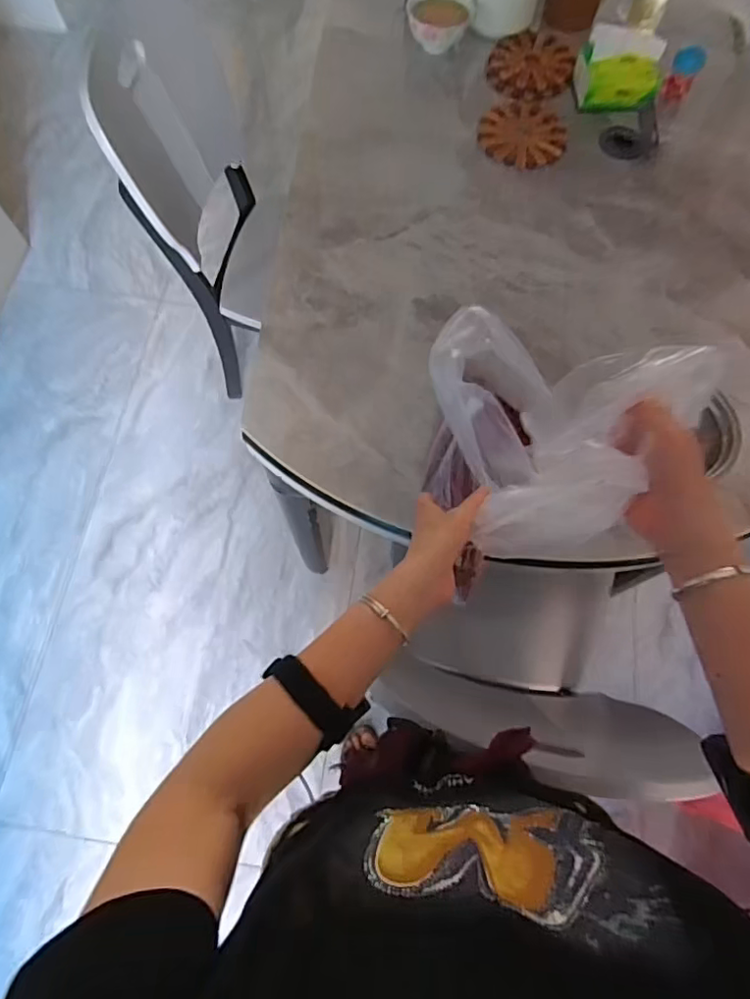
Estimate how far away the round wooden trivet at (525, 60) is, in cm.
104.9
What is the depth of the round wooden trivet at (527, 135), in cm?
99.5
